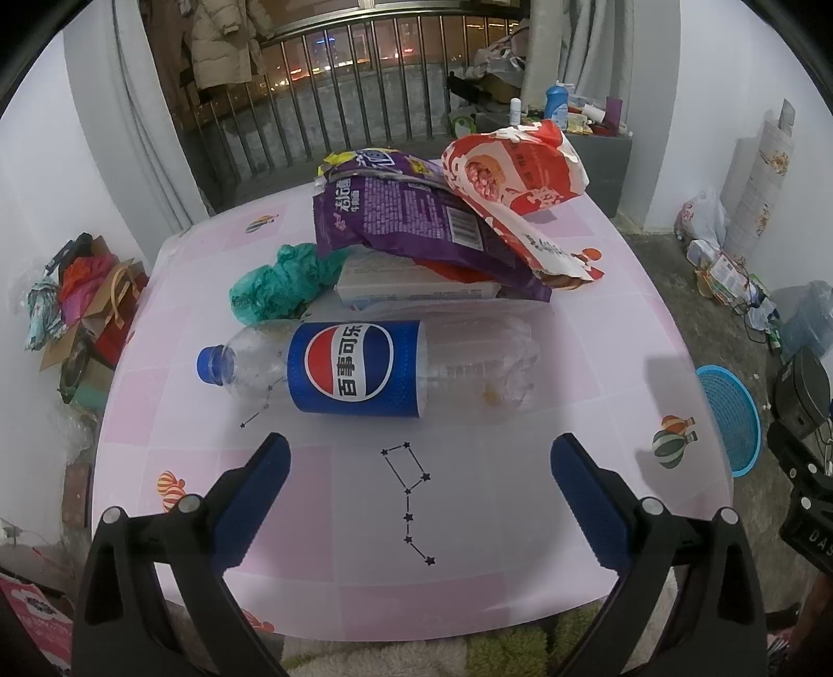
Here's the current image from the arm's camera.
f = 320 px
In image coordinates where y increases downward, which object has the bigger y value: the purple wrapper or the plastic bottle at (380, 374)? the plastic bottle
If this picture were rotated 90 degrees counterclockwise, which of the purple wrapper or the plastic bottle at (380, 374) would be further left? the purple wrapper
